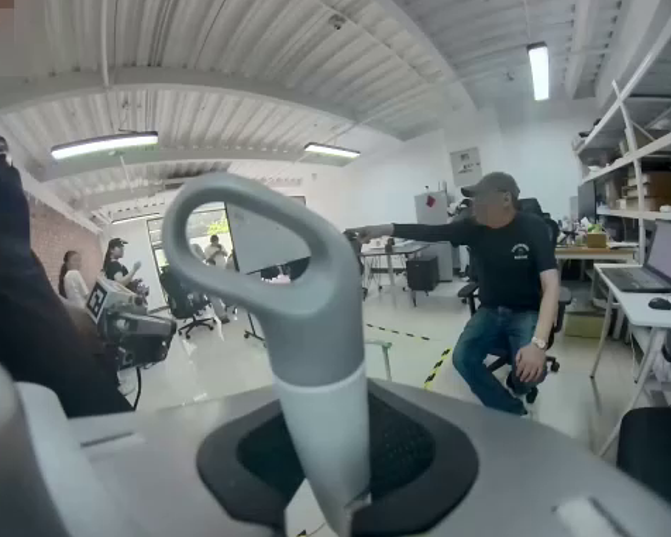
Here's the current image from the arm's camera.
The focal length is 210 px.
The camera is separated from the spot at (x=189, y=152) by 2.9 m.
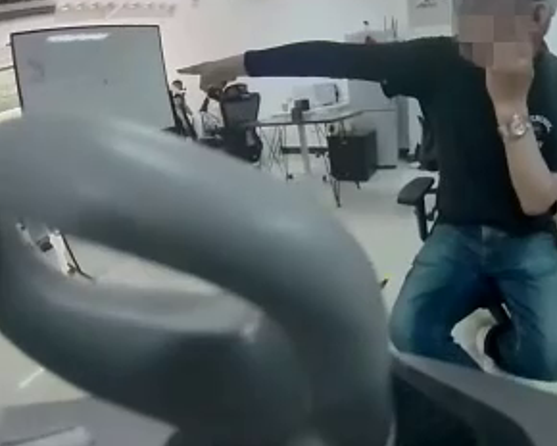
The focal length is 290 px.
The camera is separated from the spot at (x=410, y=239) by 1.7 m.
